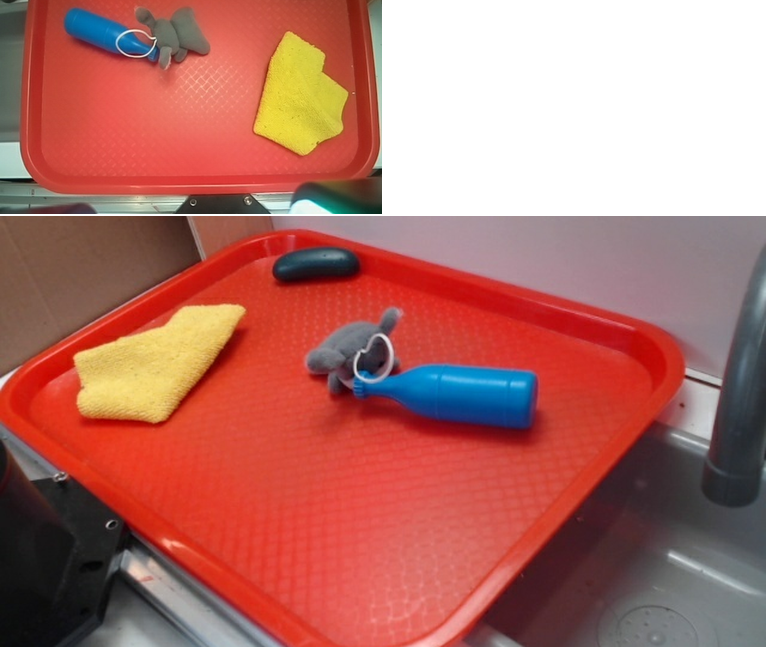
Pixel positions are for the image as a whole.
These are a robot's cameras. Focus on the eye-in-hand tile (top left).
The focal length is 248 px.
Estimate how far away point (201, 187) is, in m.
0.269
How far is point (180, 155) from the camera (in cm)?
28.0
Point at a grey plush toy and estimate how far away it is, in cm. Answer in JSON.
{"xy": [177, 33], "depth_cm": 25.9}
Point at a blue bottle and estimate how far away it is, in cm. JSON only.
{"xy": [101, 32], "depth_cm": 25.7}
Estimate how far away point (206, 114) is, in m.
0.283
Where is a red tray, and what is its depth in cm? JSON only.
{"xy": [199, 165], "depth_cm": 28.0}
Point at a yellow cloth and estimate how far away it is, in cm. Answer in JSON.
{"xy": [299, 94], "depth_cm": 27.0}
